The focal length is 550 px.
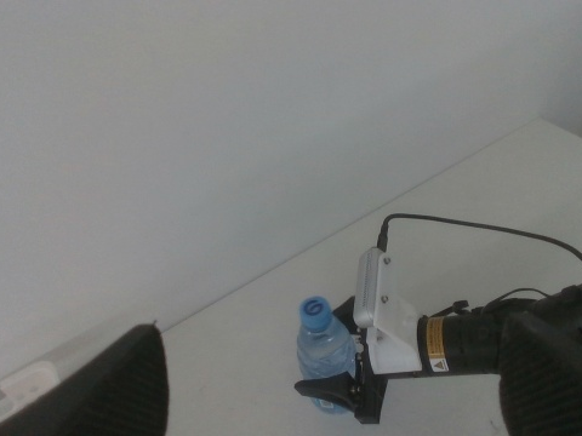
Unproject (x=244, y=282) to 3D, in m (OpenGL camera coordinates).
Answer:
(-0.068, -0.095, -0.804)

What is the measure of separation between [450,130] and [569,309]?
1.533 feet

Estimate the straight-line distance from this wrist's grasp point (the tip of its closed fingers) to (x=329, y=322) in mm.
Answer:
417

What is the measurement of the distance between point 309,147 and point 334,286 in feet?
0.654

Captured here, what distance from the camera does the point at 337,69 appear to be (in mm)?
672

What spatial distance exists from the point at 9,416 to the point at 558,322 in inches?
21.52

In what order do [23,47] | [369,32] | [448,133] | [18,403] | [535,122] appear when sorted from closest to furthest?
[23,47] < [18,403] < [369,32] < [448,133] < [535,122]

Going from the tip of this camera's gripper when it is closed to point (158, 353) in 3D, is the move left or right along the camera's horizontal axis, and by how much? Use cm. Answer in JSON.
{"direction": "left", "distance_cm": 3.7}

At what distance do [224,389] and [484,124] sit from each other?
0.573 metres

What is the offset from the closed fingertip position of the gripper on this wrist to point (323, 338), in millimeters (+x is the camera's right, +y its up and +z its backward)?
(21, -89, -418)

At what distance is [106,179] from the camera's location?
0.599 metres

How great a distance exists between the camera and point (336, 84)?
683mm

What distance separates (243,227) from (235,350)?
0.164 meters

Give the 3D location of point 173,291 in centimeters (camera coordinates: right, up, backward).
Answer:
(-15.6, -9.8, -74.4)

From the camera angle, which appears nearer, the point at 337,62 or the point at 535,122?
the point at 337,62

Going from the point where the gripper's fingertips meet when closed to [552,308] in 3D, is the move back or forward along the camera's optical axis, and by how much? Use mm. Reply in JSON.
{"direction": "forward", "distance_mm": 321}

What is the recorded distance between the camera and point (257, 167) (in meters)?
0.695

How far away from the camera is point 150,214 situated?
65.4 cm

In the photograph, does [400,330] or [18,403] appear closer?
[400,330]

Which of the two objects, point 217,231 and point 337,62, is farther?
point 217,231

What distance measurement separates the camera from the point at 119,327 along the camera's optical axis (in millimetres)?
730

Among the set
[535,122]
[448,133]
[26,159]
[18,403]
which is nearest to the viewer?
[26,159]

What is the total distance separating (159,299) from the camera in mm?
739

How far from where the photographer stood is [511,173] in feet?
2.792

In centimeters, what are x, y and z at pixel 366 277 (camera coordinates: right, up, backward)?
(7.2, -5.7, -51.9)

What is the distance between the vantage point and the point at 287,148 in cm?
70.3
